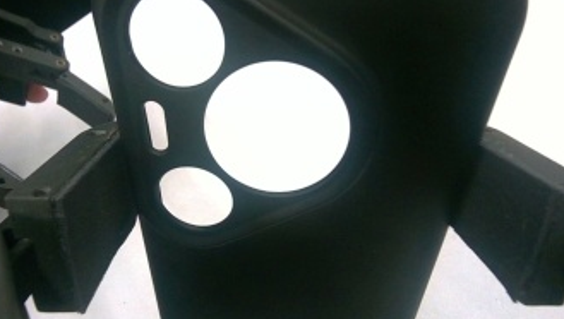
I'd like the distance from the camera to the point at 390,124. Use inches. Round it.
3 in.
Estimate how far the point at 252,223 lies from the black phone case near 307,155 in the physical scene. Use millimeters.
22 mm.
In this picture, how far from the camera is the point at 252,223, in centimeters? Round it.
9 cm.
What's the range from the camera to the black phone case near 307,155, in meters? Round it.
0.09 m.
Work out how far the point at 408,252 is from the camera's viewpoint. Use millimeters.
94 mm.
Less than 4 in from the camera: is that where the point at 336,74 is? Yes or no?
Yes.
